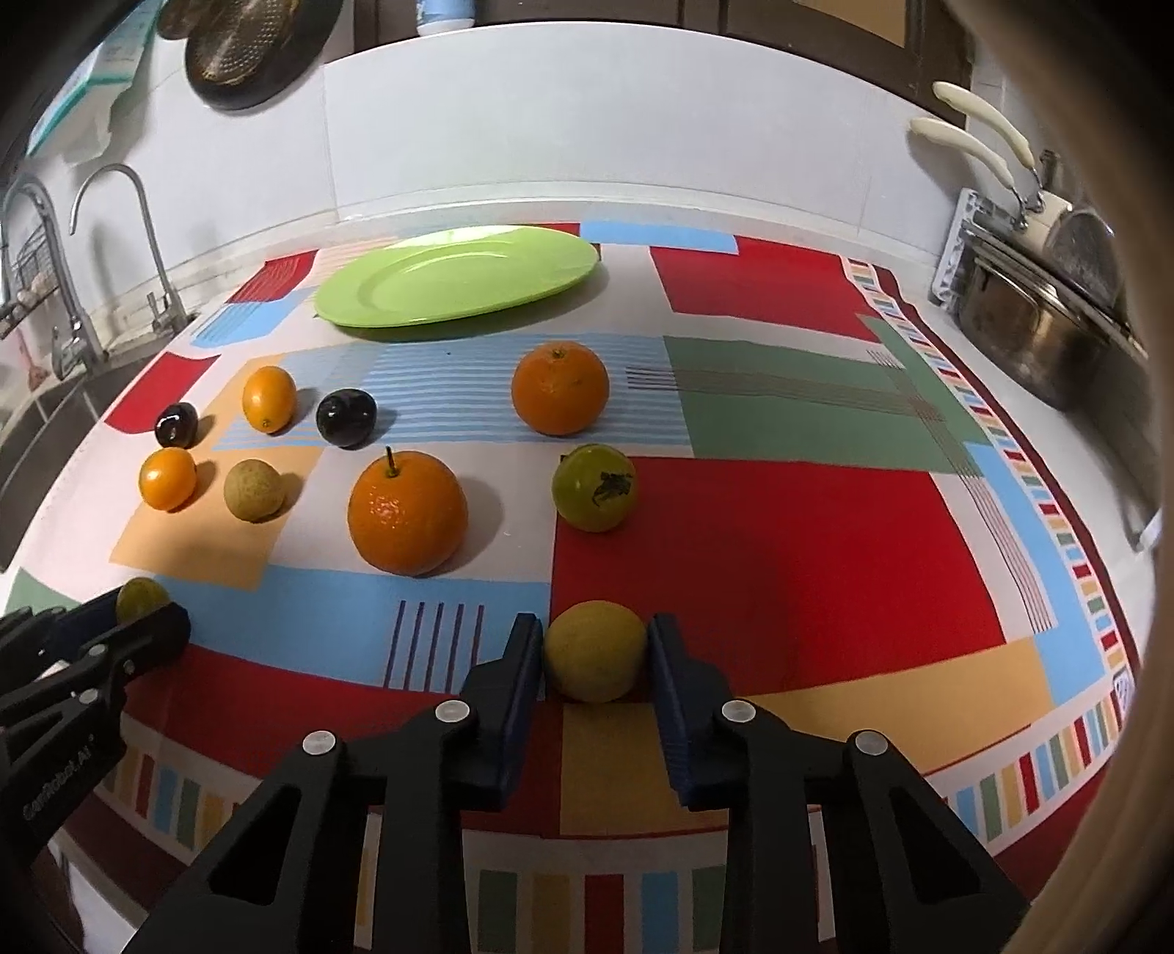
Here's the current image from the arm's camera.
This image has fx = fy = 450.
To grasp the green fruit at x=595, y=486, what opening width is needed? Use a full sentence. To fit around the green fruit at x=595, y=486, the fingers should spread 0.029 m.
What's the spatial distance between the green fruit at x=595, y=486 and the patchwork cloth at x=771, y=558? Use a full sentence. The estimated distance from the patchwork cloth at x=771, y=558 to the green fruit at x=595, y=486 is 0.069 m.
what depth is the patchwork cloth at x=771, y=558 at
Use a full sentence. From the lens, the patchwork cloth at x=771, y=558 is about 0.154 m away.
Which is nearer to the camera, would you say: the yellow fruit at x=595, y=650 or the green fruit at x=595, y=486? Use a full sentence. Out of the yellow fruit at x=595, y=650 and the green fruit at x=595, y=486, closest to the camera is the yellow fruit.
